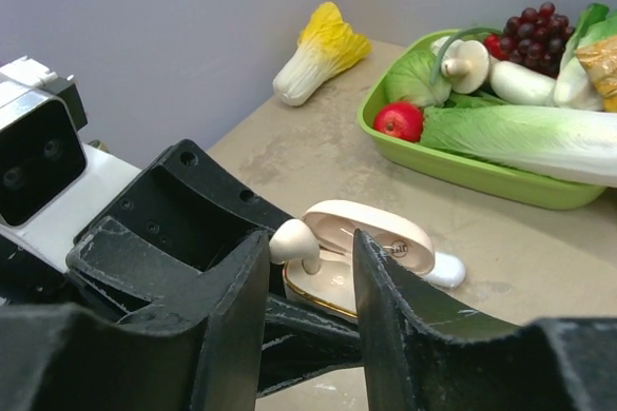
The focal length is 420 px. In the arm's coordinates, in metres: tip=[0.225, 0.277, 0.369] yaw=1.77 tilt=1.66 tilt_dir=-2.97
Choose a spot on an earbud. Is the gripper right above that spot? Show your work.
Earbud: at (292, 241)
Going straight down, the gripper lands at: (317, 254)
Error right in the picture: about -0.008 m
Error up in the picture: about 0.003 m
Picture right, in the arm's axes = (cos(yaw), sin(yaw)) = (cos(1.77), sin(1.77)) = (-0.198, 0.980)
Picture up, in the arm's axes = (-sin(yaw), cos(yaw)) = (-0.980, -0.198)
Move = error right * picture right + error up * picture up = -0.008 * (-0.198, 0.980) + 0.003 * (-0.980, -0.198) = (-0.001, -0.008) m
Target = tip + move = (0.225, 0.277) + (-0.001, -0.008) = (0.224, 0.269) m
Distance to move = sqrt((-0.001)^2 + (-0.008)^2) = 0.008 m
Lined up (within 0.02 m)? 0.008 < 0.02, so yes
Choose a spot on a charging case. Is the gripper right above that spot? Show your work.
Charging case: at (332, 220)
Going straight down, the gripper lands at: (317, 254)
Error right in the picture: about 0.007 m
Error up in the picture: about 0.011 m
Picture right, in the arm's axes = (cos(yaw), sin(yaw)) = (cos(1.77), sin(1.77)) = (-0.198, 0.980)
Picture up, in the arm's axes = (-sin(yaw), cos(yaw)) = (-0.980, -0.198)
Move = error right * picture right + error up * picture up = 0.007 * (-0.198, 0.980) + 0.011 * (-0.980, -0.198) = (-0.012, 0.005) m
Target = tip + move = (0.225, 0.277) + (-0.012, 0.005) = (0.213, 0.282) m
Distance to move = sqrt((-0.012)^2 + 0.005^2) = 0.013 m
Lined up (within 0.02 m)? 0.013 < 0.02, so yes
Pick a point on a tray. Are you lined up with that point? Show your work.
Tray: at (518, 186)
Going straight down, the gripper lands at: (317, 254)
Error right in the picture: about 0.169 m
Error up in the picture: about 0.261 m
Picture right, in the arm's axes = (cos(yaw), sin(yaw)) = (cos(1.77), sin(1.77)) = (-0.198, 0.980)
Picture up, in the arm's axes = (-sin(yaw), cos(yaw)) = (-0.980, -0.198)
Move = error right * picture right + error up * picture up = 0.169 * (-0.198, 0.980) + 0.261 * (-0.980, -0.198) = (-0.289, 0.114) m
Target = tip + move = (0.225, 0.277) + (-0.289, 0.114) = (-0.064, 0.391) m
Distance to move = sqrt((-0.289)^2 + 0.114^2) = 0.311 m
Lined up (within 0.02 m)? 0.311 >= 0.02, so no
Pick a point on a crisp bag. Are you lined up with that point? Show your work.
Crisp bag: at (612, 61)
Going straight down, the gripper lands at: (317, 254)
Error right in the picture: about 0.275 m
Error up in the picture: about 0.309 m
Picture right, in the arm's axes = (cos(yaw), sin(yaw)) = (cos(1.77), sin(1.77)) = (-0.198, 0.980)
Picture up, in the arm's axes = (-sin(yaw), cos(yaw)) = (-0.980, -0.198)
Move = error right * picture right + error up * picture up = 0.275 * (-0.198, 0.980) + 0.309 * (-0.980, -0.198) = (-0.357, 0.208) m
Target = tip + move = (0.225, 0.277) + (-0.357, 0.208) = (-0.132, 0.485) m
Distance to move = sqrt((-0.357)^2 + 0.208^2) = 0.413 m
Lined up (within 0.02 m)? 0.413 >= 0.02, so no
